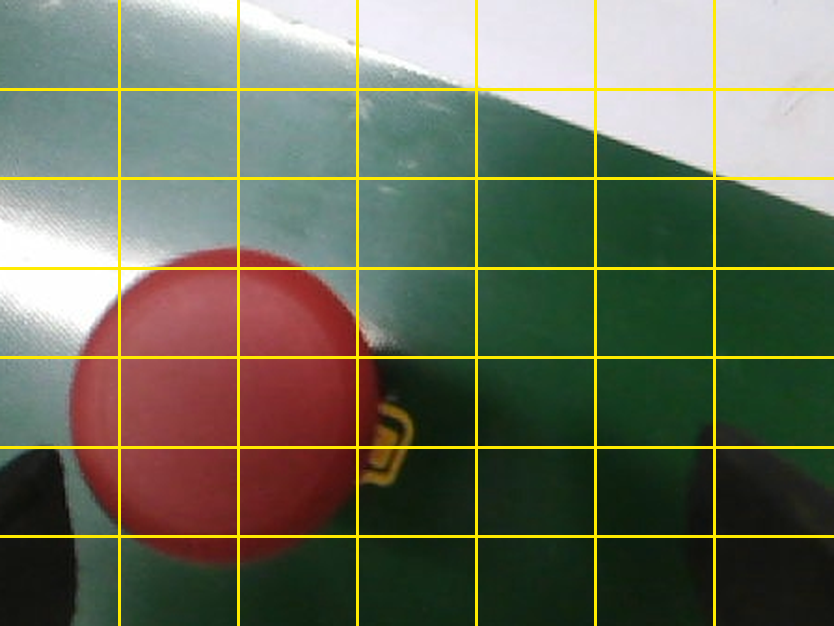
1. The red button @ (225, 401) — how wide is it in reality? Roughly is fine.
Roughly 4 centimetres
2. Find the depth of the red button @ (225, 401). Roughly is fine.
Roughly 10 centimetres
